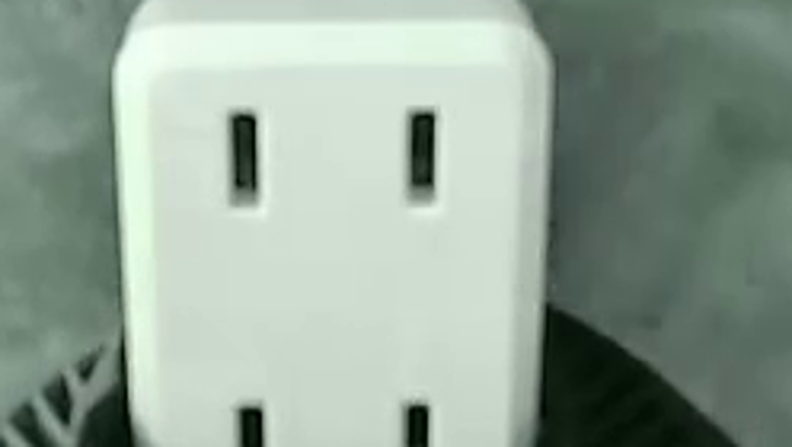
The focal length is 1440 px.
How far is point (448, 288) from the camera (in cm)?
9.9
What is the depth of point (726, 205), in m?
0.130
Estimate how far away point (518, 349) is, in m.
0.101
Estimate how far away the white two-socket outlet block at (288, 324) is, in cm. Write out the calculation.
Physical span ≈ 2.9 cm
Endpoints: (126, 324), (541, 324)
Apparent span = 541 - 126 = 415 px
Distance = focal length × physical span / apparent span = 1440 × 2.9 / 415 = 10.1 cm
